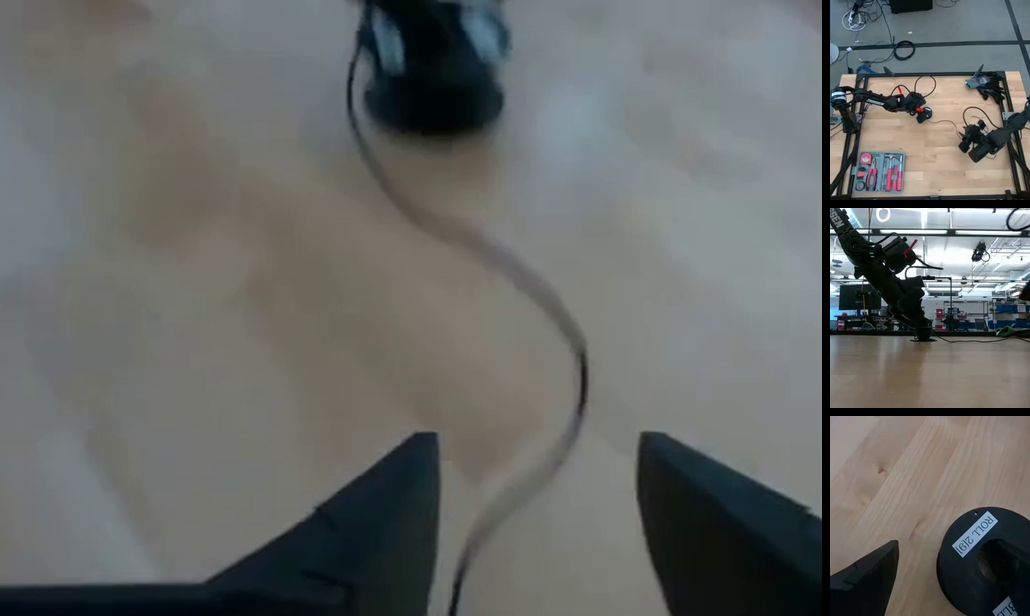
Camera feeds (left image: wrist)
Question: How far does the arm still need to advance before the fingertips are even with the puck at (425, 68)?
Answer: 19.7 cm

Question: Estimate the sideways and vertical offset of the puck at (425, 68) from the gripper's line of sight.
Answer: left 3.8 cm; up 7.4 cm

